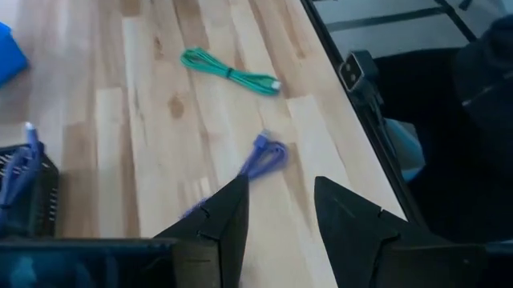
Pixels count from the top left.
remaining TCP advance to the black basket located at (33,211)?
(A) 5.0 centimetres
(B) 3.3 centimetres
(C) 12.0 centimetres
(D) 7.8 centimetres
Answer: (C)
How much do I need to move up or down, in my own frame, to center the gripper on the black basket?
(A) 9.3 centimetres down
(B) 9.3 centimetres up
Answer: (A)
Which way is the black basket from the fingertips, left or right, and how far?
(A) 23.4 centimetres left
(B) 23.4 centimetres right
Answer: (A)
